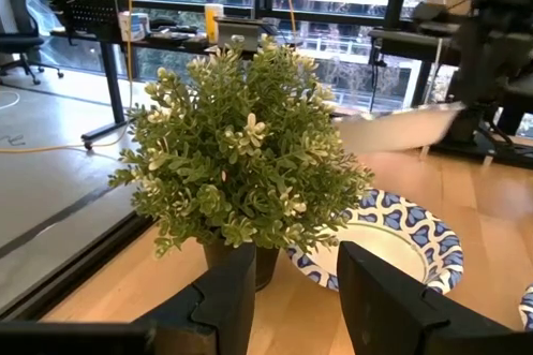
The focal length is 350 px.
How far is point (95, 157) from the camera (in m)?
2.360
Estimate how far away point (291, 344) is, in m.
0.288
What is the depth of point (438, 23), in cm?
41.1
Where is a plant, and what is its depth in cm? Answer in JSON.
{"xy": [237, 161], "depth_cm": 23.2}
